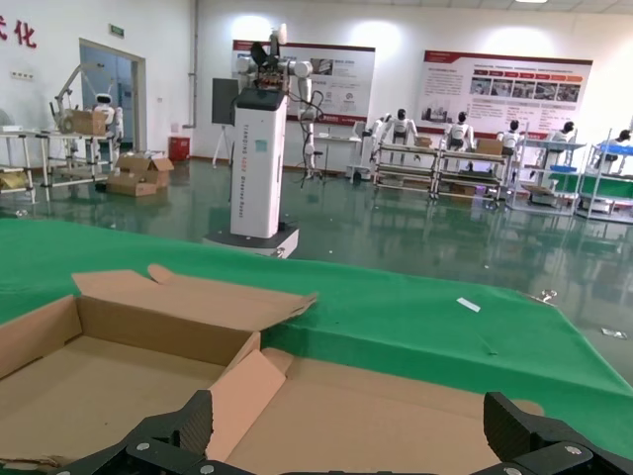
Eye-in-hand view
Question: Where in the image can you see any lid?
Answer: (415, 411)

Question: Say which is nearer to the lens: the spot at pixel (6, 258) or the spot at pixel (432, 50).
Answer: the spot at pixel (6, 258)

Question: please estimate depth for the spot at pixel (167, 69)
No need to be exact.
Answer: 6.3 m

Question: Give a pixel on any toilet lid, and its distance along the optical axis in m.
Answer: I can't see the toilet lid here.

